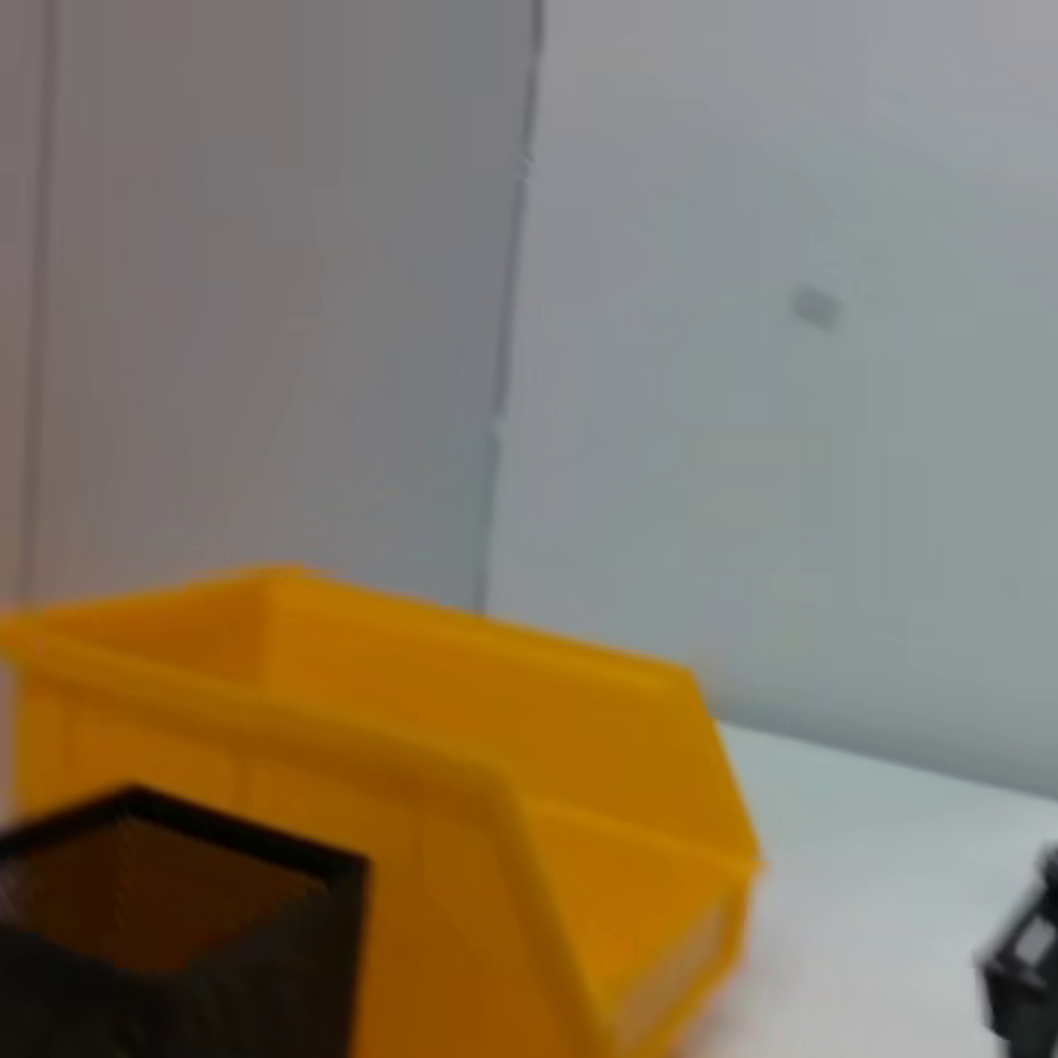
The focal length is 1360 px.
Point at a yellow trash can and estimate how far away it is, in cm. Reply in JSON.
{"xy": [415, 774], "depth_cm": 36.8}
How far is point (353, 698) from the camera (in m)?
0.53
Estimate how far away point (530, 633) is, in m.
0.50
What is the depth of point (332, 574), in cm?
74.0
